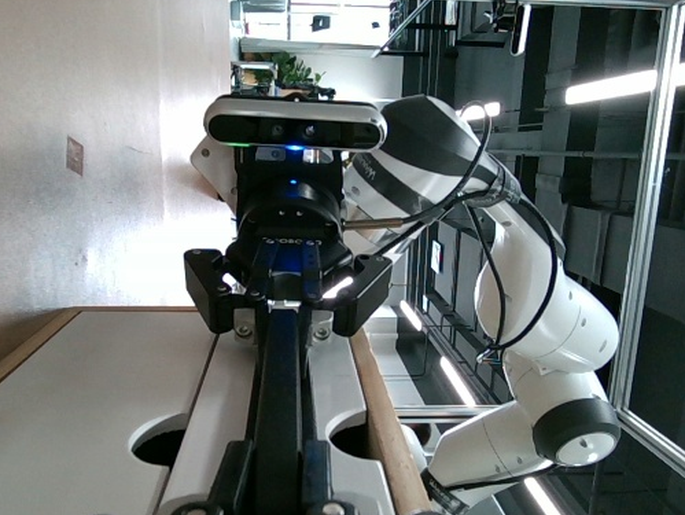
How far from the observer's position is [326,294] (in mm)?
295

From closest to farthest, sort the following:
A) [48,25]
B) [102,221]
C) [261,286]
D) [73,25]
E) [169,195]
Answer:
[261,286]
[48,25]
[73,25]
[102,221]
[169,195]

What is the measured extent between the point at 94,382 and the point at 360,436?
13.9cm

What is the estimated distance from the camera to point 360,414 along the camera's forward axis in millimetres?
245

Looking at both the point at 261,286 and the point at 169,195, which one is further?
the point at 169,195

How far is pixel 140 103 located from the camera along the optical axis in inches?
21.90

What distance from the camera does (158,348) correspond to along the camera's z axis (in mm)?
308

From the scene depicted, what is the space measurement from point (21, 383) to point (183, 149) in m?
0.588

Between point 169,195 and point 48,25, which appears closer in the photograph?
point 48,25

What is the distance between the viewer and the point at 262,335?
244mm

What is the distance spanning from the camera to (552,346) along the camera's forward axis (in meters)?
0.638

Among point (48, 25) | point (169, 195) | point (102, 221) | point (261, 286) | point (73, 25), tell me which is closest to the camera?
point (261, 286)

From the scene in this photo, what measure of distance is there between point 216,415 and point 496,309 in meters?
0.463

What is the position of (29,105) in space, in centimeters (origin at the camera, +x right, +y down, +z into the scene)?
(-19.0, -9.3, 31.3)

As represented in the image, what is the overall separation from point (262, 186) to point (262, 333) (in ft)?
0.426

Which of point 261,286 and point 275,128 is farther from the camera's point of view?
point 275,128

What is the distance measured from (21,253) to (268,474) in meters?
0.242

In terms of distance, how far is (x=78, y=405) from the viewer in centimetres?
24.3

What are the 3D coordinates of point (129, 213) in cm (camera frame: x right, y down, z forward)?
(-21.1, -4.4, 51.7)

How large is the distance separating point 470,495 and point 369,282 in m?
0.654

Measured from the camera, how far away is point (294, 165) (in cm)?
34.5

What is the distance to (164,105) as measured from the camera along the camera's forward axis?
66.6 centimetres

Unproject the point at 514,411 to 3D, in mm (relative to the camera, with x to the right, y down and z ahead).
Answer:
(248, 223, 778)
